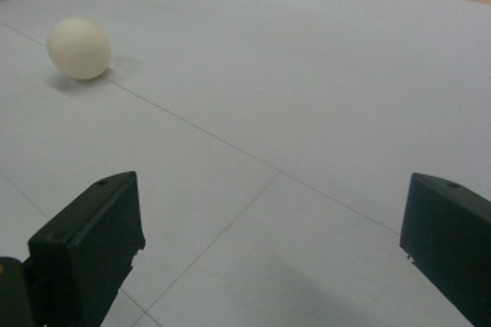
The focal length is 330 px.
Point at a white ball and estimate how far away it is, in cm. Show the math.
Location: (79, 49)
Edge pixels: (78, 18), (78, 79)
Apparent span = 79 - 18 = 61 px
Real span ≈ 3.9 cm
Depth = focal length * real span / apparent span = 330 * 3.9 / 61 = 21.1 cm
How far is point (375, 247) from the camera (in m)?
0.143
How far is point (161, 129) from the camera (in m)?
0.199
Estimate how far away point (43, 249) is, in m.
0.063
